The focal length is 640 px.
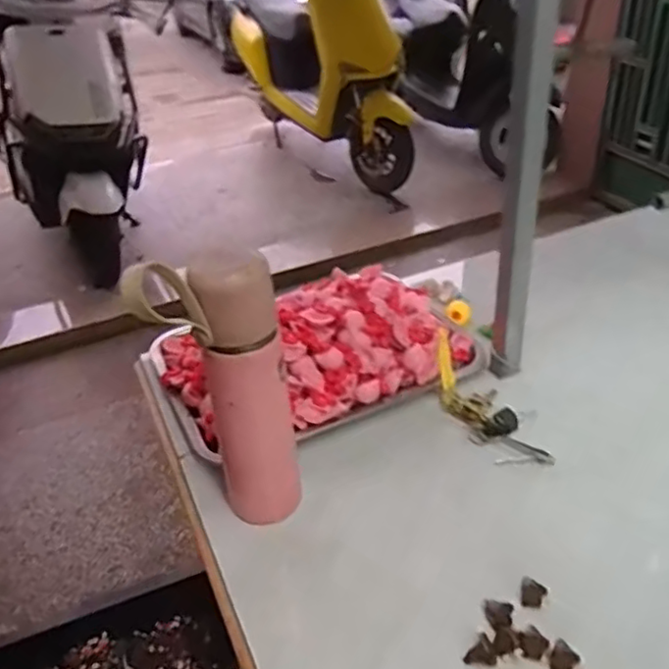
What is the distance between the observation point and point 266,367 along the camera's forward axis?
0.512 metres

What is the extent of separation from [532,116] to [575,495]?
13.79 inches

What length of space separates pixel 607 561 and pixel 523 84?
16.57 inches

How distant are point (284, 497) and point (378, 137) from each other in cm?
246.3

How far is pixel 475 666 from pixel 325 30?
2608mm

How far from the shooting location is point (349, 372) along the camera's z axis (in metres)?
0.706

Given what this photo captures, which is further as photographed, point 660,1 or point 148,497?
point 660,1

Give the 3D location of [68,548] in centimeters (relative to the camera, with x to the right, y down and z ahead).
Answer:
(-61.5, 49.5, 148.6)

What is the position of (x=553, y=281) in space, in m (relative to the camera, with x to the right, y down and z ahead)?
(0.295, -0.072, 0.866)

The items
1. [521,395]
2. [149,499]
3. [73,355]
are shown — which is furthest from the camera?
[73,355]

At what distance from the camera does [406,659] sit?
1.585 feet

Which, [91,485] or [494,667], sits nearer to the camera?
[494,667]

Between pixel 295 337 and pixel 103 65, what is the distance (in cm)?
188.1

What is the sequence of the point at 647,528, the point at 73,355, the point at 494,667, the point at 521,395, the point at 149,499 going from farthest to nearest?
1. the point at 73,355
2. the point at 149,499
3. the point at 521,395
4. the point at 647,528
5. the point at 494,667

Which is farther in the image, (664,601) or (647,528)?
(647,528)

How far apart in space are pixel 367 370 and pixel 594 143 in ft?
7.677

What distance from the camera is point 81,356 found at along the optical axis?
2.070 meters

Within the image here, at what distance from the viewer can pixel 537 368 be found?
0.747 metres

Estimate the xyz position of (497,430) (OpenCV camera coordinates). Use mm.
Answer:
(168, 98, 663)

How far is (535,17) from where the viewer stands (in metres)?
0.543

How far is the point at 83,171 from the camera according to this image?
232.9 cm

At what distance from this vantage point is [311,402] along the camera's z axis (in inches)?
26.64

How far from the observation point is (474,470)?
0.631m
